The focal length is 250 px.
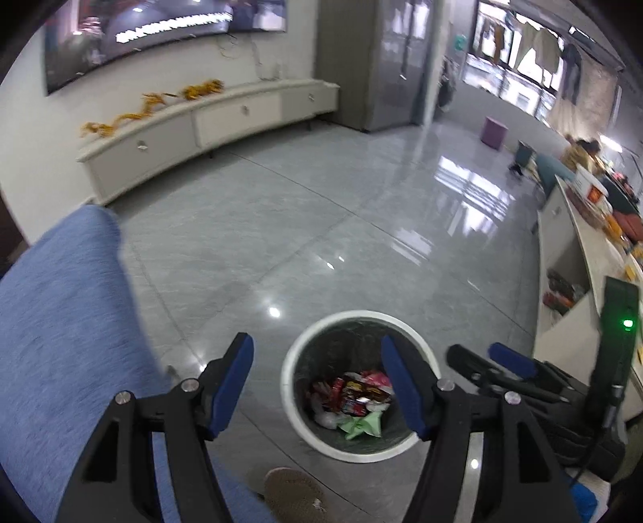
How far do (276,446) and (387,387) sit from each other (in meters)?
0.298

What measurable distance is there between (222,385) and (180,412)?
21 mm

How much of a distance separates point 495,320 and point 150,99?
1917 millimetres

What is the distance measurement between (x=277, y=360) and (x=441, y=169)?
1622mm

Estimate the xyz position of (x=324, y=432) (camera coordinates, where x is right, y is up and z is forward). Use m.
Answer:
(0.012, -0.288, 0.374)

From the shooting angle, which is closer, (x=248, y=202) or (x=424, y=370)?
(x=424, y=370)

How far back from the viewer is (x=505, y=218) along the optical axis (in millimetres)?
1199

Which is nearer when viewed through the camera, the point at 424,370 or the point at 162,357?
the point at 424,370

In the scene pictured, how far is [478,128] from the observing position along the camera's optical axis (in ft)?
8.858

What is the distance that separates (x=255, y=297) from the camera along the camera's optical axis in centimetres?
73.8

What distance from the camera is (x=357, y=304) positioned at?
2.457ft

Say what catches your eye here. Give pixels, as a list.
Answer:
- green LED [627,323]

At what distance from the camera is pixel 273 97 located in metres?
1.285

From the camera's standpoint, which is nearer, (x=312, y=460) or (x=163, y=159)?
(x=312, y=460)

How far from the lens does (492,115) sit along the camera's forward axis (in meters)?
2.414

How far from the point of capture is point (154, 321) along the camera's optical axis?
0.646 metres

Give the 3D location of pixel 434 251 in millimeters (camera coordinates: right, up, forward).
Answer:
(477, 80, 933)

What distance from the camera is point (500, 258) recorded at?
948 millimetres
